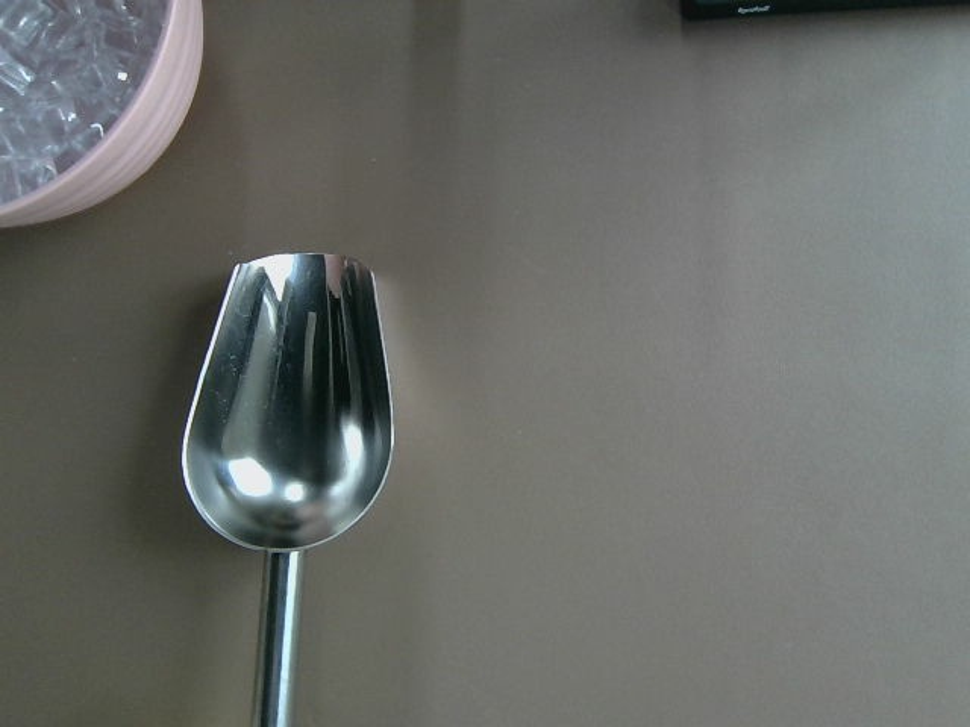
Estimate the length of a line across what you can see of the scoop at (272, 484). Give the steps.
Physical size: about 8.8 cm
Opposite edges: (182, 460), (366, 509)
Size in the image = sqrt((366 - 182)^2 + (509 - 460)^2) = 190 px
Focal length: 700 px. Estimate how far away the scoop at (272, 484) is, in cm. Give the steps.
Distance = focal length * physical size / size in the image = 700 * 8.8 / 190 = 32.4 cm
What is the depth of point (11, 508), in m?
0.365
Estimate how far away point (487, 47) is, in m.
0.365
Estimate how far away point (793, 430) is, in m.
0.354
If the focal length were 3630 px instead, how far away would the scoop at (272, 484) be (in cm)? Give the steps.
Distance = focal length * physical size / size in the image = 3630 * 8.8 / 190 = 168.1 cm
